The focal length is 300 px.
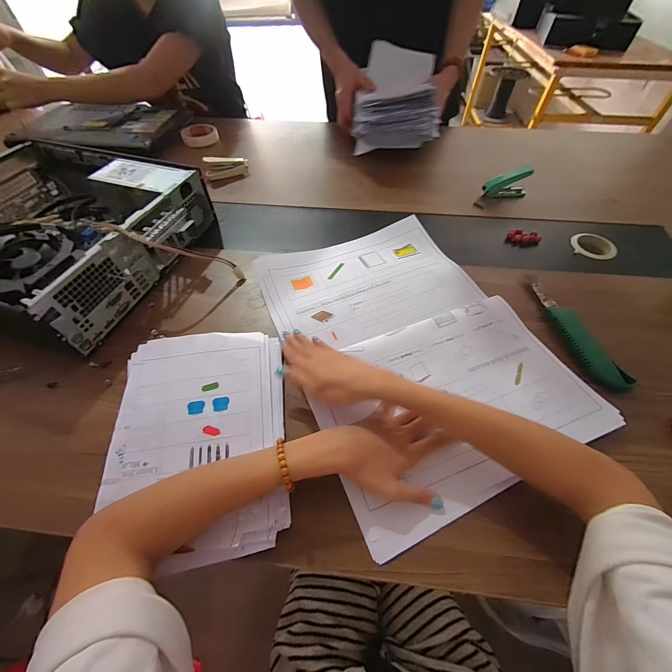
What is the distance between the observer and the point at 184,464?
0.31 meters

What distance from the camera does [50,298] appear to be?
34.1cm

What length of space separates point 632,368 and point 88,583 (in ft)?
2.12

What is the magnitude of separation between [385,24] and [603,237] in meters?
0.68

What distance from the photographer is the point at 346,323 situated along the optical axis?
0.43 metres

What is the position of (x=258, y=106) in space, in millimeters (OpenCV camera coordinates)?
(-451, -1338, 1739)

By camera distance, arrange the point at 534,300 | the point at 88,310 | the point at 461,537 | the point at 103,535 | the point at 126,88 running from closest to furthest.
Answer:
the point at 103,535, the point at 461,537, the point at 88,310, the point at 534,300, the point at 126,88

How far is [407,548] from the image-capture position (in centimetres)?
27.9

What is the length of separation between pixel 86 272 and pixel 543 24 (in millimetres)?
1929

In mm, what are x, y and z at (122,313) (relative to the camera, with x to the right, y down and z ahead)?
(-309, -33, 433)

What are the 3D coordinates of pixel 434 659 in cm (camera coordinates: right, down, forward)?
(12.3, 40.2, 37.0)

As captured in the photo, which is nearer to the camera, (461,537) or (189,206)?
(461,537)

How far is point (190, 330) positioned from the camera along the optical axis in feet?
1.39

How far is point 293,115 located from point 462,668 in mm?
2109

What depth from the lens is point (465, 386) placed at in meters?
0.37

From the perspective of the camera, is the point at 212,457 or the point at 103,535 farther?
the point at 212,457

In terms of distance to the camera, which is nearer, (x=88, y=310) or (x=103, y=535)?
(x=103, y=535)

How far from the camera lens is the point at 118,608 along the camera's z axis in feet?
0.62

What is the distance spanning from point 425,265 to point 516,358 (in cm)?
19.8

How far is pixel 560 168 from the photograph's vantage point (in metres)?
0.73

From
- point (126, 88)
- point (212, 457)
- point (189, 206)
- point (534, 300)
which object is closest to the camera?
point (212, 457)

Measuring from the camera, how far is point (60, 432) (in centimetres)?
34.8

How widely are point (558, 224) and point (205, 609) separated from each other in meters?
1.19
